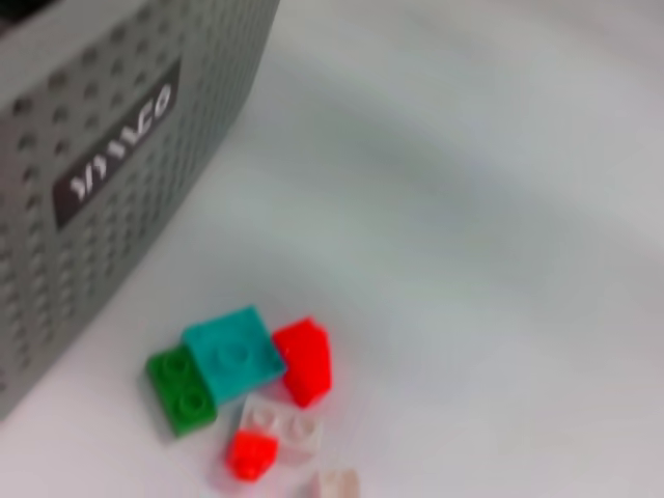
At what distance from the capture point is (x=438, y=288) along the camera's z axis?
304mm

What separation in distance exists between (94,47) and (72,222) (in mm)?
52

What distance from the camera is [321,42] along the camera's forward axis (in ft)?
1.26

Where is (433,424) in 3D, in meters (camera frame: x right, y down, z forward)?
(0.045, 0.071, 0.263)

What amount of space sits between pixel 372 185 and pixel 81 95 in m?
0.21

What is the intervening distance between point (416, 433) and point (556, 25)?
368 millimetres

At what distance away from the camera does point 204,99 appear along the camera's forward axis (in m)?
0.22

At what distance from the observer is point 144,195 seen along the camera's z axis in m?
0.21

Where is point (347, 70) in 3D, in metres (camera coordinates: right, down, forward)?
(0.013, -0.109, 0.376)

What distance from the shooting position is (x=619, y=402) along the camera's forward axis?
0.990 ft

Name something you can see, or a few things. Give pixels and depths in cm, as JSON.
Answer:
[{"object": "green block", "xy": [182, 389], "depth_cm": 23.0}, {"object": "teal block", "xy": [233, 356], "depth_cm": 24.3}]

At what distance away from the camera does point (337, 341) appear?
0.27m

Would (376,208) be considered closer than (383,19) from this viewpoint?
Yes

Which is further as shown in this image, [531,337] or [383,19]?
[383,19]

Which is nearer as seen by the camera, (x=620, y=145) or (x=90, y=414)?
(x=90, y=414)

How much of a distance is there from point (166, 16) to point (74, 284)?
0.276 ft

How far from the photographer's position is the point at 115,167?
17.2cm

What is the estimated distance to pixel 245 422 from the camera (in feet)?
0.75
